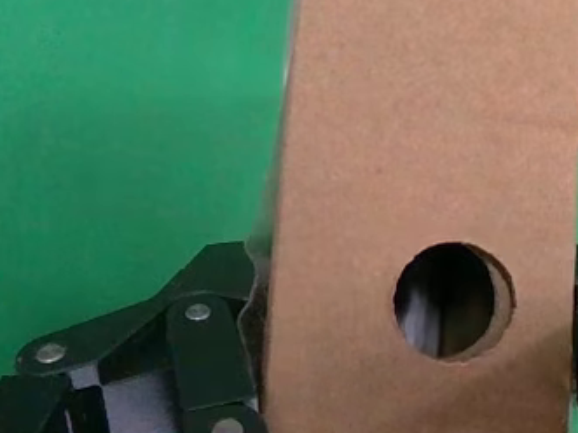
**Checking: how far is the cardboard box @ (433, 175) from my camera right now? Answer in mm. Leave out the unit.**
122

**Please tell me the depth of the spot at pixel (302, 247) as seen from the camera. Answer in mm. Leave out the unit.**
121

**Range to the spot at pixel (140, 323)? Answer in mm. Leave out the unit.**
122

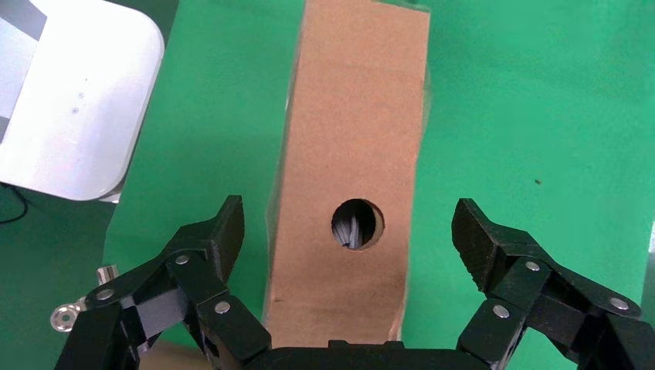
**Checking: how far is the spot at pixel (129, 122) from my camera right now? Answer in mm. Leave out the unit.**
392

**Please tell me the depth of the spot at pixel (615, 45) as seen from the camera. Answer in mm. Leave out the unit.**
395

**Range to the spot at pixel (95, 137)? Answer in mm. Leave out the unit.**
390

